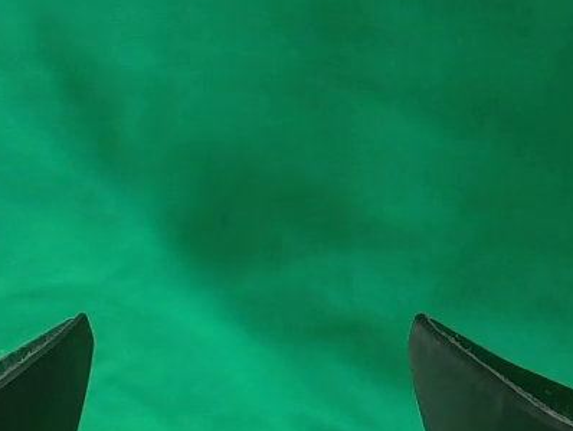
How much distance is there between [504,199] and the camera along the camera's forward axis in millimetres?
140

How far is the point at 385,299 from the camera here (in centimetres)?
16.4

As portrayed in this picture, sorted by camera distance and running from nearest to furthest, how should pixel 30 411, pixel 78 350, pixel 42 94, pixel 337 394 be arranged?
pixel 30 411, pixel 78 350, pixel 42 94, pixel 337 394

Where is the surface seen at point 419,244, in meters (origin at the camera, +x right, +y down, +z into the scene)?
(0.035, 0.008, 0.152)

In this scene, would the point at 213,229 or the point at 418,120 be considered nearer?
the point at 418,120

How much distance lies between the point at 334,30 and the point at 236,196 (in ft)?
0.174

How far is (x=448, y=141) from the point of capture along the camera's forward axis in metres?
0.137

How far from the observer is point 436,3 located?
12.4cm

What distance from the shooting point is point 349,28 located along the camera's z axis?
131 millimetres

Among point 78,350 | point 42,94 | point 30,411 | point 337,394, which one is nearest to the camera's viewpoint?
point 30,411

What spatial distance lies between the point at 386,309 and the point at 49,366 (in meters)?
0.095

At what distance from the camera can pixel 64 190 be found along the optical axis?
0.178 meters

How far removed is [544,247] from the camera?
0.468ft

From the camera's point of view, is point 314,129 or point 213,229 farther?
point 213,229

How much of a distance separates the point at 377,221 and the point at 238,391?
0.302 ft

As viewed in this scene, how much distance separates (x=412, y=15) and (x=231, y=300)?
0.101 meters

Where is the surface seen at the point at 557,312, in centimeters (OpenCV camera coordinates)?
(7.1, 2.6, 15.0)

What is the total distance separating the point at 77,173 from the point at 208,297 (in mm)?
57

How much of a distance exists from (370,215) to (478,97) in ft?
0.131

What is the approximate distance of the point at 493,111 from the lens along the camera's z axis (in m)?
0.131

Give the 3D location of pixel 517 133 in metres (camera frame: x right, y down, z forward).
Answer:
(0.052, -0.018, 0.132)

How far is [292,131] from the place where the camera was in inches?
5.77

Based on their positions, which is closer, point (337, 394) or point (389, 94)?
point (389, 94)
